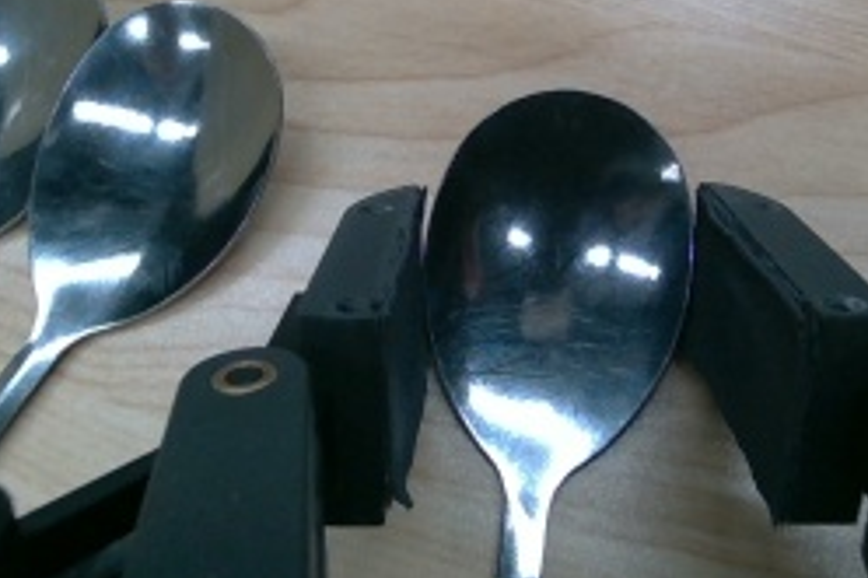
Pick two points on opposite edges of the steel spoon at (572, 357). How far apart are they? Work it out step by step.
Real size ≈ 2.7 cm
Edges: (435, 357), (670, 357)
Size in pixels = 670 - 435 = 235 px
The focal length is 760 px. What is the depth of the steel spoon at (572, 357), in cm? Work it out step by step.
Distance = focal length × real size / size in pixels = 760 × 2.7 / 235 = 8.7 cm
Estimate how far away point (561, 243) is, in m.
0.092
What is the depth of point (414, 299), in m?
0.085
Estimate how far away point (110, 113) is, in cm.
10.7
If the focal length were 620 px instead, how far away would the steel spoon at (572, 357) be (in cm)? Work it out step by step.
Distance = focal length × real size / size in pixels = 620 × 2.7 / 235 = 7.1 cm
